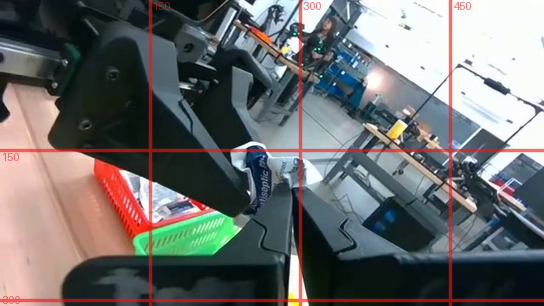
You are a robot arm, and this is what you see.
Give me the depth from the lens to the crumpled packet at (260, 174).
0.4 ft
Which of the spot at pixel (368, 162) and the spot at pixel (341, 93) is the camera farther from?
The spot at pixel (341, 93)
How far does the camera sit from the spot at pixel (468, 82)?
12.3 ft
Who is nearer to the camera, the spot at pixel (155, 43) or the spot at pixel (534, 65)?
The spot at pixel (155, 43)
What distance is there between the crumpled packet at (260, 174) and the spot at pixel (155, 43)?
0.2 ft
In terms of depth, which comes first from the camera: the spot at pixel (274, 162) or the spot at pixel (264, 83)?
The spot at pixel (274, 162)
